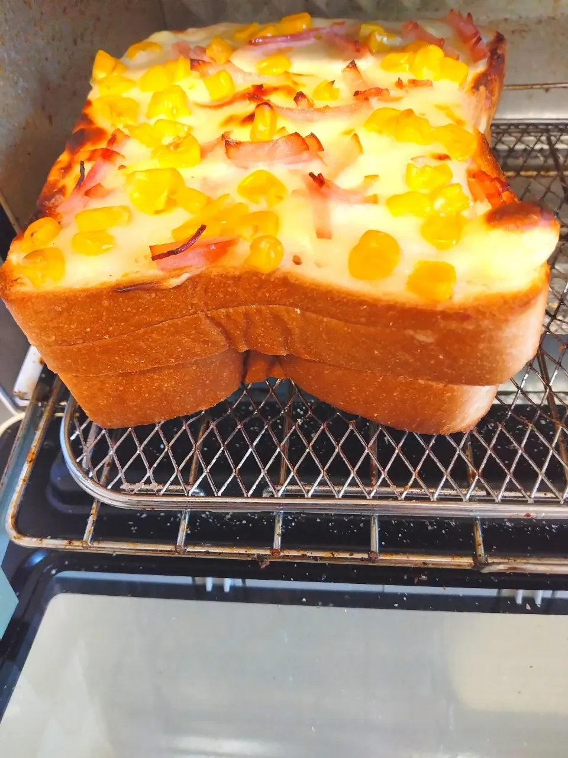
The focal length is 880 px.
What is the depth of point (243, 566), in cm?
25.2
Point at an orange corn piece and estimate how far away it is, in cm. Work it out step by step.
Position in the image: (374, 256)
Endpoints: (351, 275), (394, 238)
Span in pixels = √((394 − 351)² + (275 − 238)²) = 57 px
Physical span ≈ 1.4 cm
Distance from the camera = focal length × physical span ÷ span in pixels = 880 × 1.4 ÷ 57 = 21.6 cm
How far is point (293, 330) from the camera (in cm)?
23.9
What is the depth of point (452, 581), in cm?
24.6
